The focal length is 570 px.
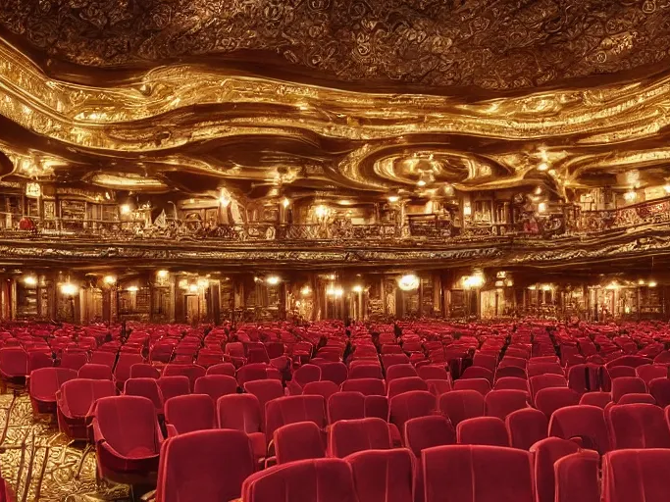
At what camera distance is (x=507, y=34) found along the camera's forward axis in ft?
45.5

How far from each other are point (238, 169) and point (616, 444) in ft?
64.6

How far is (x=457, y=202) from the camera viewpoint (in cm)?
2752

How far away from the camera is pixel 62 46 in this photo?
13235mm

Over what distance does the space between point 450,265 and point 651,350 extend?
13.1 metres

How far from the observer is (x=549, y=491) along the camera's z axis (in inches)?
125

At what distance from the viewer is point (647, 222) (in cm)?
1834

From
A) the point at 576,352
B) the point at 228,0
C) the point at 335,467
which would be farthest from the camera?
the point at 228,0

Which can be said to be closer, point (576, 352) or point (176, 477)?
point (176, 477)

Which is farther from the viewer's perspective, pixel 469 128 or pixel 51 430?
pixel 469 128

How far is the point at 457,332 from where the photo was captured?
15260 millimetres

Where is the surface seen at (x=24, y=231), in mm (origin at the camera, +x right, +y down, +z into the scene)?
(-10428, -643, 18759)

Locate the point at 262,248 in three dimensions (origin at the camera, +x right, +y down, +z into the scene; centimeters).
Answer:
(-276, -10, 2159)

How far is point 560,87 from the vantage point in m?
16.3

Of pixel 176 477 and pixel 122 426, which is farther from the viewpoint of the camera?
pixel 122 426

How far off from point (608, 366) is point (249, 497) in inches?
263

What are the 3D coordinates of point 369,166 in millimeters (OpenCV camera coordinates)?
(1305, -3270, 22142)

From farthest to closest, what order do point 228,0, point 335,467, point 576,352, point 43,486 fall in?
point 228,0 > point 576,352 > point 43,486 > point 335,467

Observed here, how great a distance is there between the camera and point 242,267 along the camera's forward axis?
74.2 ft

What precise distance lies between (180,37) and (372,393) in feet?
34.5

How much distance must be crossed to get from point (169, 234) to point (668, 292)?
774 inches

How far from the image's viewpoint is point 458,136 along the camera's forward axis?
1882 cm

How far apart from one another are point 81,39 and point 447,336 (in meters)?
11.2
